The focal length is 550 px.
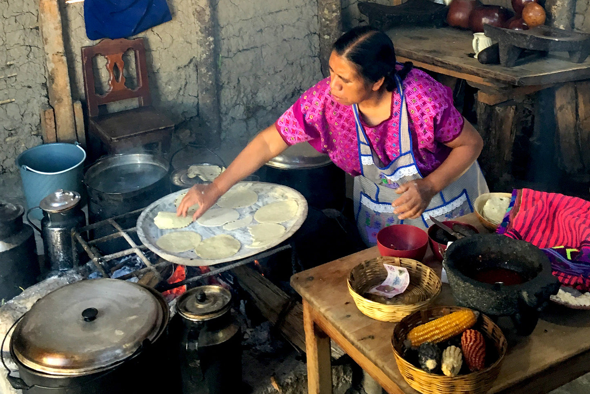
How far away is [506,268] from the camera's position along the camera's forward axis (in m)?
1.66

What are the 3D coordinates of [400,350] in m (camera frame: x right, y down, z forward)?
(0.28, 0.41, 1.47)

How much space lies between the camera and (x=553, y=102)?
5262 millimetres

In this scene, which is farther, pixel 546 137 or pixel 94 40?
pixel 546 137

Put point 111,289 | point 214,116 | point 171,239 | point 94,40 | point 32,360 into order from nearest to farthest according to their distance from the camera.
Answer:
1. point 32,360
2. point 111,289
3. point 171,239
4. point 94,40
5. point 214,116

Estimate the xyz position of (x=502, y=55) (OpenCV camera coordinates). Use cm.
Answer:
(164, -112, 433)

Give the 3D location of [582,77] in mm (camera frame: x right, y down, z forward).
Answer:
(2292, -955, 4363)

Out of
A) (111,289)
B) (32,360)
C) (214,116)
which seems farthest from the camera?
(214,116)

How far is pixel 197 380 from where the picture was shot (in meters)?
2.42

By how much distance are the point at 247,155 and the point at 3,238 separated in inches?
68.1

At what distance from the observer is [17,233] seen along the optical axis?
3436 millimetres

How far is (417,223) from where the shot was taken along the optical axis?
311 cm

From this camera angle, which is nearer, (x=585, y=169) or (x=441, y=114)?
(x=441, y=114)

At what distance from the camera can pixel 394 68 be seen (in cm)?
251

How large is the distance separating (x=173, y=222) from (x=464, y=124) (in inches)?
61.5

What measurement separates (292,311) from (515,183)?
3284 mm

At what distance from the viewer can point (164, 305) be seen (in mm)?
2320

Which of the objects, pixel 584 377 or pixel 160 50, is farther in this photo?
pixel 160 50

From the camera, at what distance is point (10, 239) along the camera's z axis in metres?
3.39

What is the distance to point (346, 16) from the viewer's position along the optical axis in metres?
5.78

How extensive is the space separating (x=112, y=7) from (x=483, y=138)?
3.21 metres

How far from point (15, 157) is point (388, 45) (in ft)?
11.4

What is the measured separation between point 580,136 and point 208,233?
11.8 ft
